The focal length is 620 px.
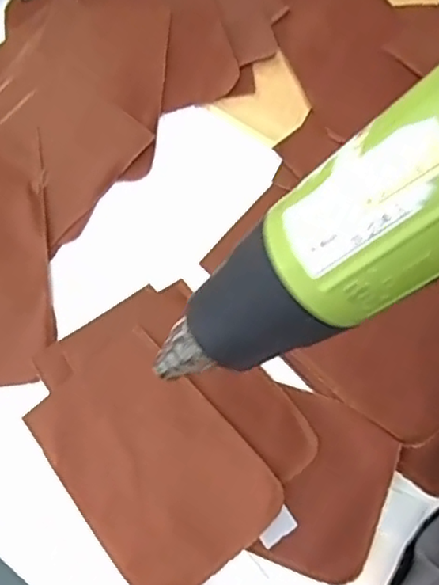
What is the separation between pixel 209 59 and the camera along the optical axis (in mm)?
631

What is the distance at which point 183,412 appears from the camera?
19.38 inches

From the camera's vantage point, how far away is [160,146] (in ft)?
2.007

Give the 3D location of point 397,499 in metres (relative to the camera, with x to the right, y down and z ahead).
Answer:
(0.137, 0.163, 0.497)

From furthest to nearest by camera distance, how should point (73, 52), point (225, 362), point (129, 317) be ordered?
point (73, 52)
point (129, 317)
point (225, 362)

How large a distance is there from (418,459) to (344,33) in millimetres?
412

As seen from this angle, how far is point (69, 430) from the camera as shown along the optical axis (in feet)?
1.602

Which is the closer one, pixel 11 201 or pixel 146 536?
pixel 146 536

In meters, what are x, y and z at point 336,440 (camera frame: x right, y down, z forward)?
(0.091, 0.118, 0.502)

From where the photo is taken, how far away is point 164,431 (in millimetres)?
488

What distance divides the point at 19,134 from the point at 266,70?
0.832 ft

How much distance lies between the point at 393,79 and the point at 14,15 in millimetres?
395

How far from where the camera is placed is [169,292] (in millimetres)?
540

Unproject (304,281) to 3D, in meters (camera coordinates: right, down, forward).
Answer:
(0.036, -0.004, 0.281)

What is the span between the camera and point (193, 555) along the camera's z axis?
0.462m

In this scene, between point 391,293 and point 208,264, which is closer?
point 391,293

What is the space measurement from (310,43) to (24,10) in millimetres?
301

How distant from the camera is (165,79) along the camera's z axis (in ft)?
2.039

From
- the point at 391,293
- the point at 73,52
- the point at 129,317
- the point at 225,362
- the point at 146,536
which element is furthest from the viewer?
the point at 73,52

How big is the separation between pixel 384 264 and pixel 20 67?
488mm

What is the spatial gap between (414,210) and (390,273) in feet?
0.098

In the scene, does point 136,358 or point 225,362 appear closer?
point 225,362

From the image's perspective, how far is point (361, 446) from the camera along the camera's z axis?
1.648 feet
